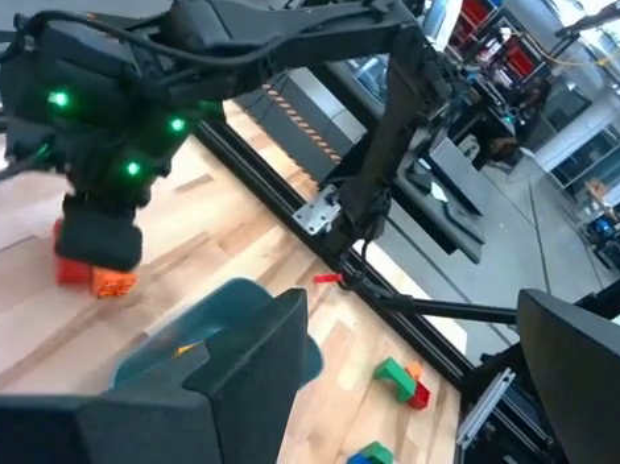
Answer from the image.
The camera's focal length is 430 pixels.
Measured along the approach axis, the fingertips are short of the orange block located at (112, 284) by 288 mm.
Horizontally, the orange block located at (112, 284) is offset from the gripper to the left.
